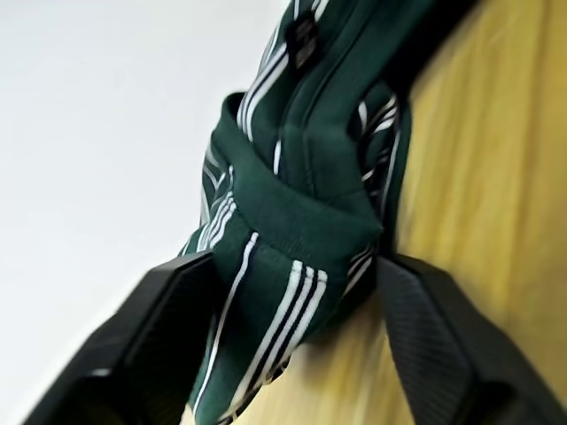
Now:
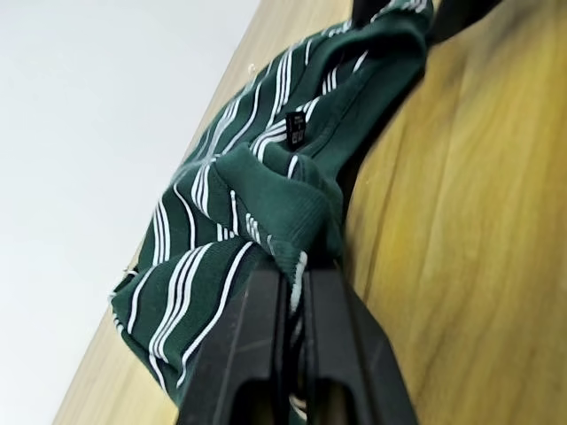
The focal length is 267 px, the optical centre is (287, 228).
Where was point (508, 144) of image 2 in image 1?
out of view
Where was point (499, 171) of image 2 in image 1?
out of view
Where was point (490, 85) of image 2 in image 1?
out of view
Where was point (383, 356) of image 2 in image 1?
on the gripper
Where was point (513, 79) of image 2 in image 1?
out of view
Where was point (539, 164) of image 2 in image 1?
out of view
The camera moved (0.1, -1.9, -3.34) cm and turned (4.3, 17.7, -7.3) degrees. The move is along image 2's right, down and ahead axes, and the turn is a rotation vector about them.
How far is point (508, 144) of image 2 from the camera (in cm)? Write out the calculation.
In image 1: out of view, so can't triangulate
Depth ≈ 10.1 cm
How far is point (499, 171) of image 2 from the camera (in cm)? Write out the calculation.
In image 1: out of view, so can't triangulate
Depth ≈ 9.9 cm
